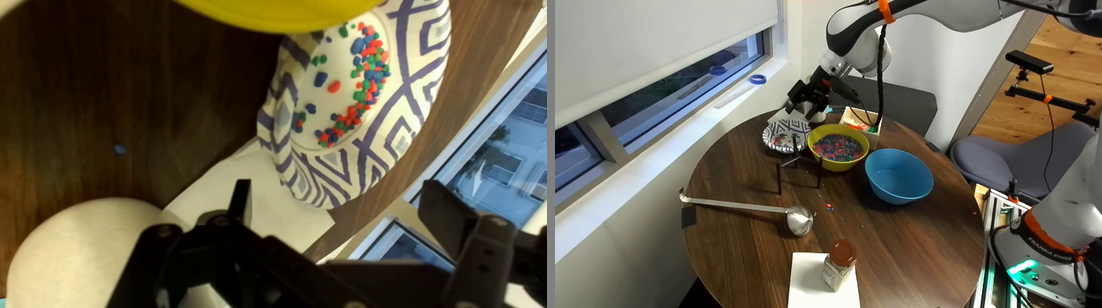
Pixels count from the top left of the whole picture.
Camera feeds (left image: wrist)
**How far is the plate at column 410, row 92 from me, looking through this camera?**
It's 9.0 inches away.

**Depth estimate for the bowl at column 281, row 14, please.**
Looks like 4.2 inches.

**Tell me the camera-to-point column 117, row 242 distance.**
Maybe 5.2 inches.

